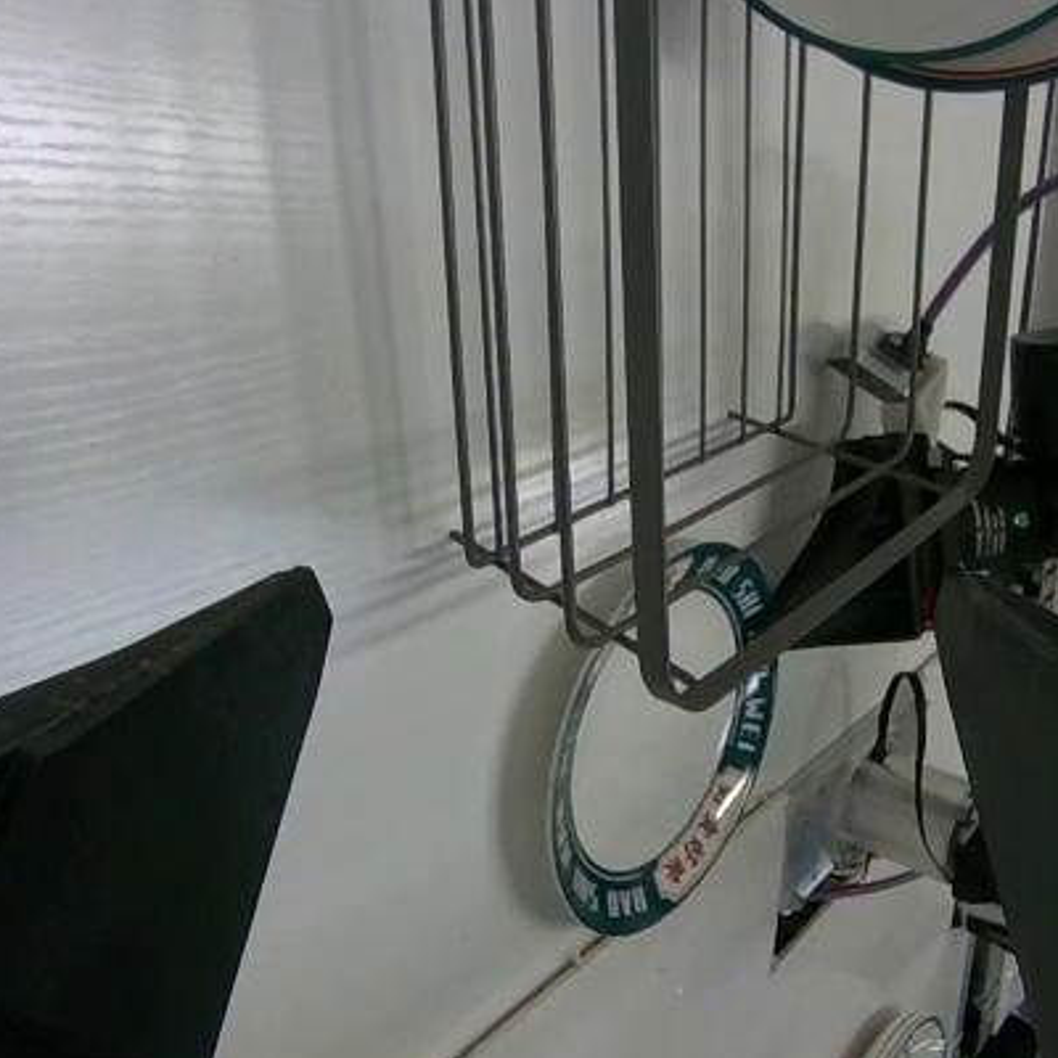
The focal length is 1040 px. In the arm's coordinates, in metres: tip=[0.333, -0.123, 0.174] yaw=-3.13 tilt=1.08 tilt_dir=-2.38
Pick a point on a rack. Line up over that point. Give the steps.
Rack: at (599, 440)
Spot straight below the gripper: (78, 450)
Error right in the picture ≈ 0.192 m
Error up in the picture ≈ -0.032 m
Picture right, in the arm's axes = (cos(yaw), sin(yaw)) = (cos(-3.13), sin(-3.13)) = (-1.000, -0.012)
Picture up, in the arm's axes = (-sin(yaw), cos(yaw)) = (0.012, -1.000)
Move = error right × picture right + error up × picture up = 0.192 × (-1.000, -0.012) + (-0.032) × (0.012, -1.000) = (-0.192, 0.030) m
New position = tip + move = (0.333, -0.123) + (-0.192, 0.030) = (0.141, -0.093) m
Distance to move = √((-0.192)² + 0.030²) = 0.194 m
Lined up before the move (within 0.02 m)? 0.194 ≥ 0.02, so no
